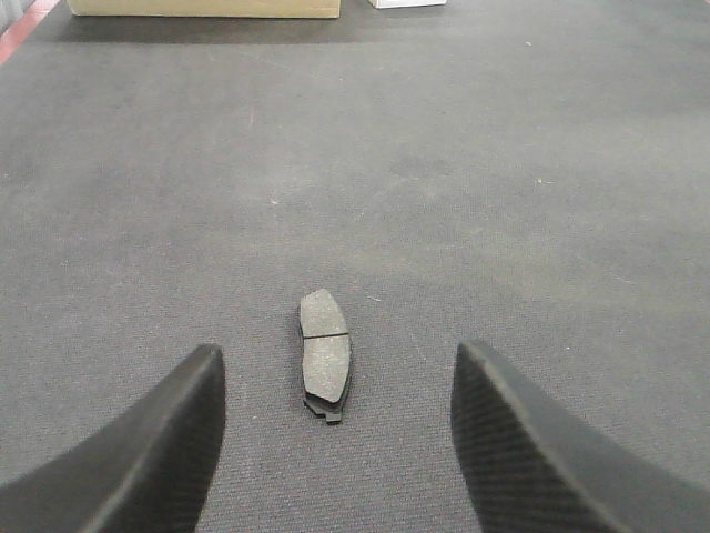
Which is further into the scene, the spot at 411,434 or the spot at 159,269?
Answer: The spot at 159,269 is deeper.
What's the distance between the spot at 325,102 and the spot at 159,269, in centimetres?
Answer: Somewhere around 34.7 centimeters.
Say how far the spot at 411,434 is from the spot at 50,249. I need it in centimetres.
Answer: Somewhere around 33.8 centimeters.
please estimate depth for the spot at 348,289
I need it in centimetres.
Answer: The spot at 348,289 sits about 44.4 centimeters away.
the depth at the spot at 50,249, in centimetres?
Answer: Estimated at 47.3 centimeters.
